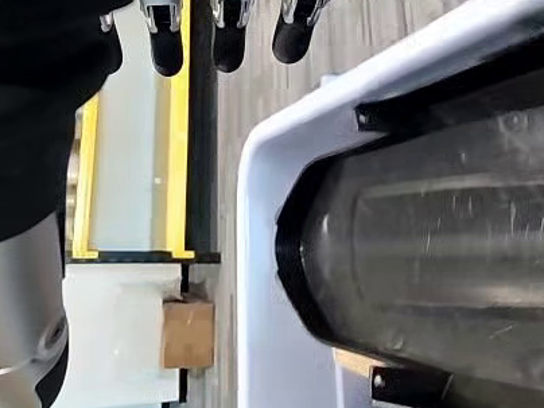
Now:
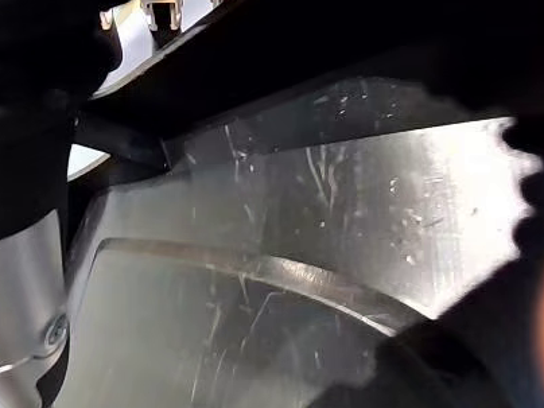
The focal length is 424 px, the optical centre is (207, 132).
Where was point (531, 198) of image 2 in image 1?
out of view
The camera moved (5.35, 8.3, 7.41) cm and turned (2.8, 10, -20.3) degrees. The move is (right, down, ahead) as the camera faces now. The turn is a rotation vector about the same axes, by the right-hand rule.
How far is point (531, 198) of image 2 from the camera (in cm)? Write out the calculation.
Match in image 1: out of view, so can't triangulate
Depth by eye ~ 8.8 cm
